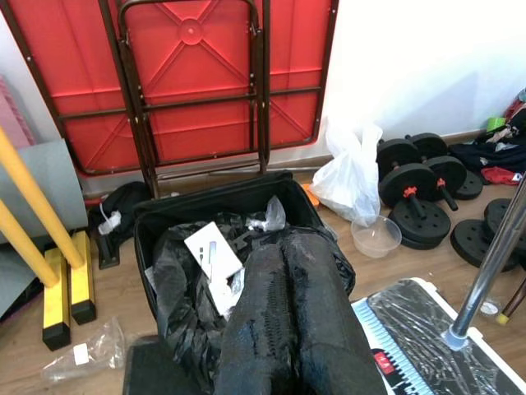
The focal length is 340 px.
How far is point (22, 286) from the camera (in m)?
0.943
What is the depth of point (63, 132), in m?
0.989
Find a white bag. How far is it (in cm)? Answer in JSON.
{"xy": [350, 177], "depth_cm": 122.3}
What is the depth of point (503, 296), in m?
1.040
